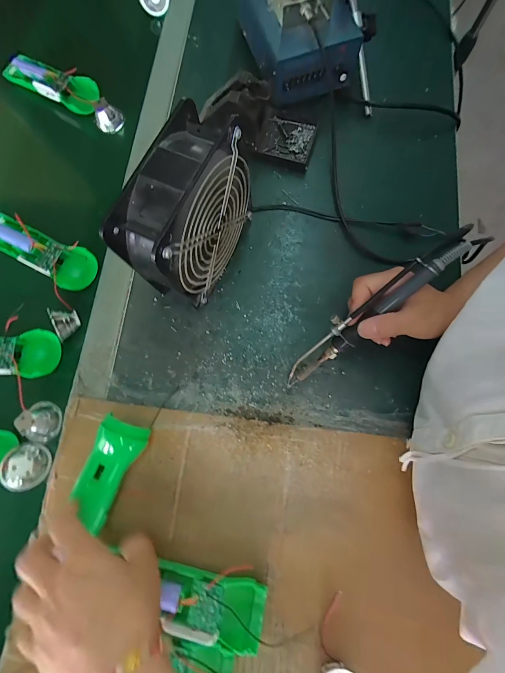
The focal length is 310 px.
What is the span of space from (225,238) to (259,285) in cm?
7.1

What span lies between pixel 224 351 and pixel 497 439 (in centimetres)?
25.3

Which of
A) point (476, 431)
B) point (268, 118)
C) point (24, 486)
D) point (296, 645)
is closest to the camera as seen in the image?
point (476, 431)

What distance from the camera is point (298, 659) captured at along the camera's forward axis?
0.29 m

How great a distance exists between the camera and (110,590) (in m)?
0.22

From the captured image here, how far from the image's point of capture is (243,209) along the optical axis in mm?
338

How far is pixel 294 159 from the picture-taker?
0.38m

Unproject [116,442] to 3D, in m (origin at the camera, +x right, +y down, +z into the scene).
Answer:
(-0.131, 0.101, 0.307)

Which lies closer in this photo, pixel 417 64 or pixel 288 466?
pixel 288 466

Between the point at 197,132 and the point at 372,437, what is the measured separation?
33.3cm

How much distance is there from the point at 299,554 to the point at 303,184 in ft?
1.35

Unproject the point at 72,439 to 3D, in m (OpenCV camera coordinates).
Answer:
(-0.191, 0.109, 0.341)

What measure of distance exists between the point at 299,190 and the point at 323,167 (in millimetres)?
43

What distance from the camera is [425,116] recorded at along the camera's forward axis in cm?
35.4

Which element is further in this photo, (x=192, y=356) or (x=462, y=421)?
(x=192, y=356)

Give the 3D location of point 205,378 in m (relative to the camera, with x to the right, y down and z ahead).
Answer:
(-0.052, 0.046, 0.353)

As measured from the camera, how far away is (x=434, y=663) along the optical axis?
26.6cm

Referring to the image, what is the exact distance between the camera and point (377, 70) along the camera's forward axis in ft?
1.31

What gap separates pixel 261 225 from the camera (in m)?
0.38

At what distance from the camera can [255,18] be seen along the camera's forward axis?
31.4 cm

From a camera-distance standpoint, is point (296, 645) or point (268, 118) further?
point (268, 118)

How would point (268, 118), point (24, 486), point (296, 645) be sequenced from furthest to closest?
point (268, 118), point (24, 486), point (296, 645)

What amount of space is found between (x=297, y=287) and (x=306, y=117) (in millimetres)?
225
